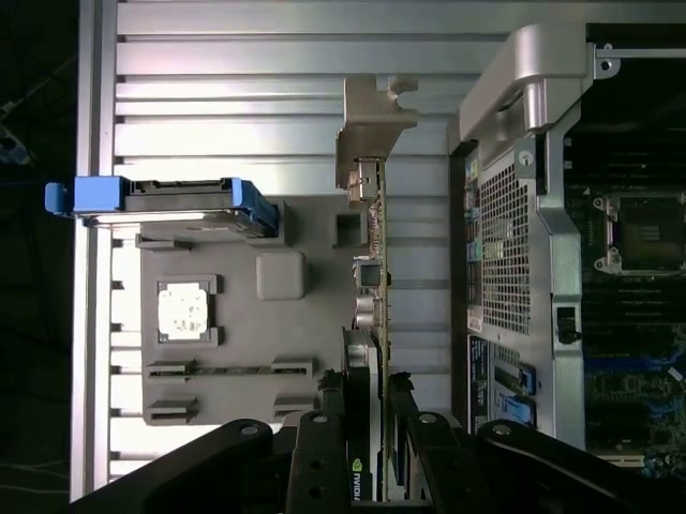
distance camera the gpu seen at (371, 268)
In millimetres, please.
157 mm

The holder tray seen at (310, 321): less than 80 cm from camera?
yes

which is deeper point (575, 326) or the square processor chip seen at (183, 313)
the square processor chip seen at (183, 313)

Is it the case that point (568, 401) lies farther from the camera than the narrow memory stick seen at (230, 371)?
no

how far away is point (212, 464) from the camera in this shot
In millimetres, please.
86 mm

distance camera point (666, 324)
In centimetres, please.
37.6 cm

